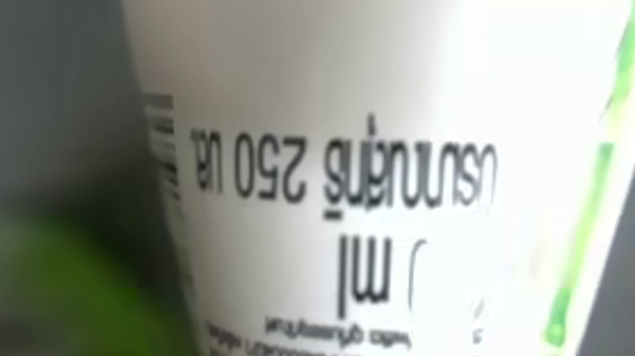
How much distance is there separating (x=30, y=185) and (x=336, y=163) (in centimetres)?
12.9

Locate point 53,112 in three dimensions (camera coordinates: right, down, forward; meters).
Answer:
(-0.057, -0.014, 0.167)

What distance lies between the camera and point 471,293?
0.06 metres

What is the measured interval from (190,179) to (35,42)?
11.5cm

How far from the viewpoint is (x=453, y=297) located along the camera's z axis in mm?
59

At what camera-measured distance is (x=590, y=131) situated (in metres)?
0.06

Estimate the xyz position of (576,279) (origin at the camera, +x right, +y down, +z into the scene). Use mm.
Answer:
(23, 9, 64)

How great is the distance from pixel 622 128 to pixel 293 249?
0.03 meters

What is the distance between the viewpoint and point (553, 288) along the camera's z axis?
6.2cm

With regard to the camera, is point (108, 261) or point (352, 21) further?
point (108, 261)

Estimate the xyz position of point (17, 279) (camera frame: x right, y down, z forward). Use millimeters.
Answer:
(-68, 23, 172)

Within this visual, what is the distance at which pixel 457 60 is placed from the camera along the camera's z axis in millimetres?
55

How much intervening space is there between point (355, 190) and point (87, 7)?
124 millimetres

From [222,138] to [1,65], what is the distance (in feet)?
0.39

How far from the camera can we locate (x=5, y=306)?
17.2 cm

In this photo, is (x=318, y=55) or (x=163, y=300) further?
(x=163, y=300)

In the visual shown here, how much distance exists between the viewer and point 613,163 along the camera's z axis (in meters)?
0.06

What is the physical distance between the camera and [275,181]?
0.195ft

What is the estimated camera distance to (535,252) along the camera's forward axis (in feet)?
0.20

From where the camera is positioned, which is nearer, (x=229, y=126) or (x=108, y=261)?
(x=229, y=126)
